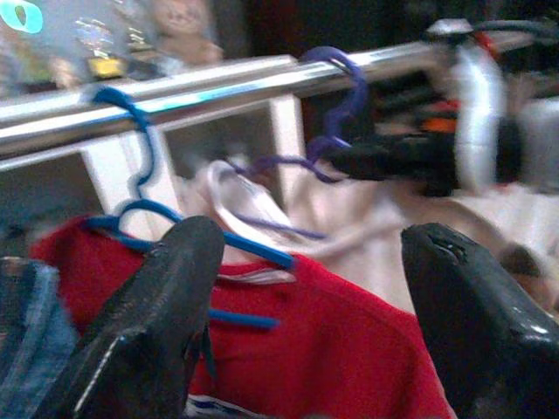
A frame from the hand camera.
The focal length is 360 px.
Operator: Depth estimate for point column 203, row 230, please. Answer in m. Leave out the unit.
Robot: 0.090
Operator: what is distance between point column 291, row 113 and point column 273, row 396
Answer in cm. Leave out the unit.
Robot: 65.0
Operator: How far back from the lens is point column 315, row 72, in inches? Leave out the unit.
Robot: 10.3
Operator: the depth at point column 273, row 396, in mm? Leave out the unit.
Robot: 252
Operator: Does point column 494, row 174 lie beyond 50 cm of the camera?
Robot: no
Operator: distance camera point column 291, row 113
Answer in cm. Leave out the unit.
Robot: 79.6
